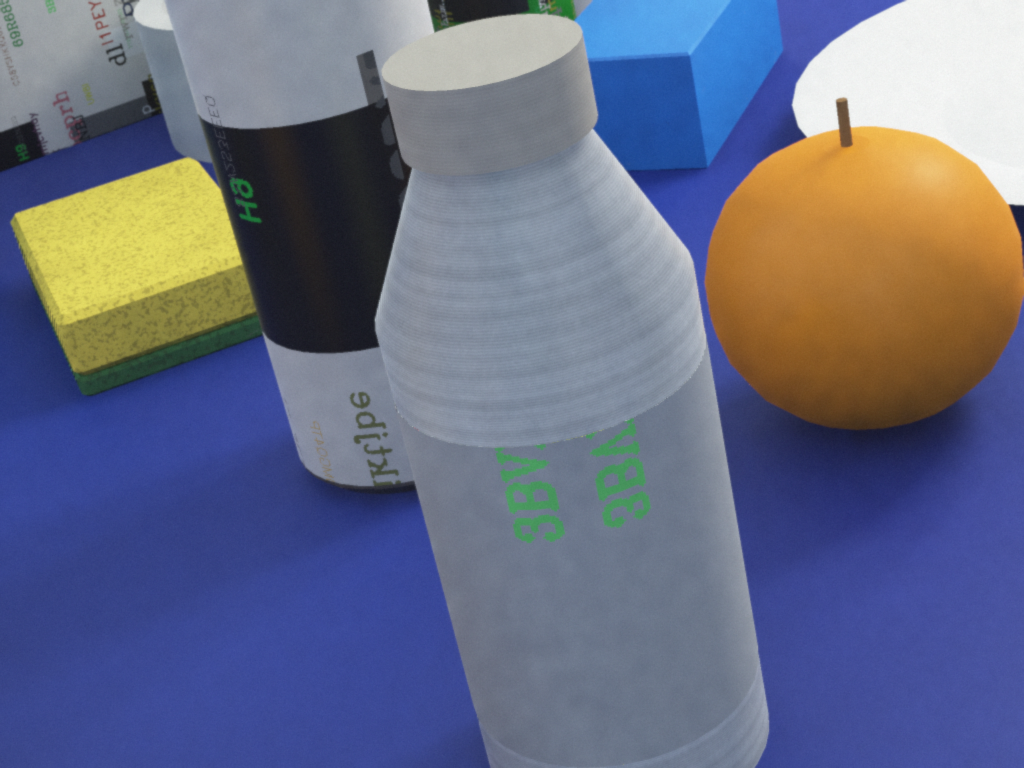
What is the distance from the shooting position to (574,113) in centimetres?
26.5

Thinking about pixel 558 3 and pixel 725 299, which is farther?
pixel 558 3

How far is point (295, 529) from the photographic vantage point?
16.35 inches

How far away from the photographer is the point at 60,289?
19.67 inches

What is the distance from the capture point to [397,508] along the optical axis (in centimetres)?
41.4

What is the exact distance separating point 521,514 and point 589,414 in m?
0.020

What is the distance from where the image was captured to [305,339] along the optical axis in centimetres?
40.0

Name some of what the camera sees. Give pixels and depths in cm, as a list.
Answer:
- sponge (138, 275): 49.7 cm

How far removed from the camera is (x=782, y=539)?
0.375 metres

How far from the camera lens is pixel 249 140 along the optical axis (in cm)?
37.8

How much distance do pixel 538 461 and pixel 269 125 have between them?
130 millimetres

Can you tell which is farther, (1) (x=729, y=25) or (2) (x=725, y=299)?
(1) (x=729, y=25)

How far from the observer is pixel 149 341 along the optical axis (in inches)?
19.45

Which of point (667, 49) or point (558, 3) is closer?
point (667, 49)

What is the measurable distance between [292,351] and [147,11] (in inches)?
10.85

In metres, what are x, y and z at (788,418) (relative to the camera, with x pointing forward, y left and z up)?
(0.415, -0.062, -0.008)

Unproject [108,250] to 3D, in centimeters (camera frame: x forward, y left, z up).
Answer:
(51.7, 11.3, 3.7)

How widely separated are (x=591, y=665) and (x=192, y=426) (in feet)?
0.663
